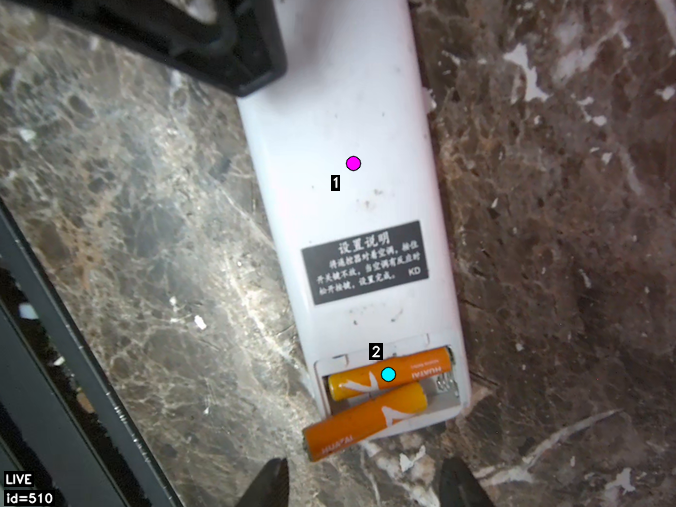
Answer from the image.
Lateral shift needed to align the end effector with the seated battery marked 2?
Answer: right 0.4 inches
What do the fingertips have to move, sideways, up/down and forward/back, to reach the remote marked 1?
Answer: left 0.0 inches, up 3.0 inches, forward 1.6 inches
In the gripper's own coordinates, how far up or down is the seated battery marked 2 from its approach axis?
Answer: up 0.6 inches
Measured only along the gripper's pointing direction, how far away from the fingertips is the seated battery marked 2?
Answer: ~0.9 inches
